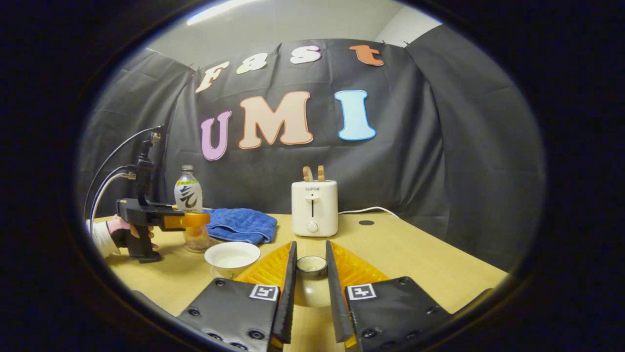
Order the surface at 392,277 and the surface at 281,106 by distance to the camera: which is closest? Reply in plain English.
I'd say the surface at 392,277.

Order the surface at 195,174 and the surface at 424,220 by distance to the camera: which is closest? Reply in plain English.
I'd say the surface at 424,220.

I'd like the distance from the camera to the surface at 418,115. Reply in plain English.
I'd estimate 688 mm.

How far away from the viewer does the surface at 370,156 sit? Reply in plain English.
I'd say 733 mm.

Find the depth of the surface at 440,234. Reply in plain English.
About 624 mm from the camera.

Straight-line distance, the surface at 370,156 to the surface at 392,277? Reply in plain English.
It comes to 642 mm.

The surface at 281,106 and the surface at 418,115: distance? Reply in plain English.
I'd say 788 mm.

